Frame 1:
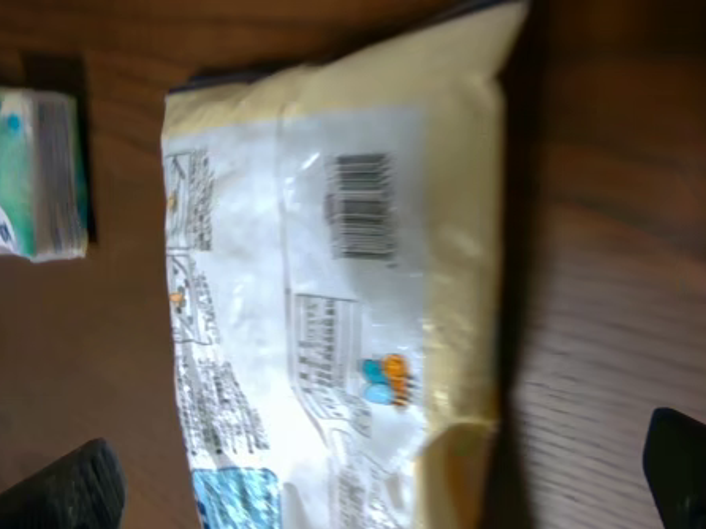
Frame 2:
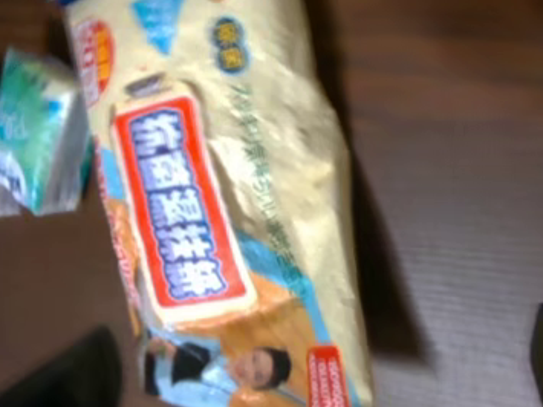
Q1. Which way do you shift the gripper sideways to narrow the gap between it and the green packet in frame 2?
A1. left

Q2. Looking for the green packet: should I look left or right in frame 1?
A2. left

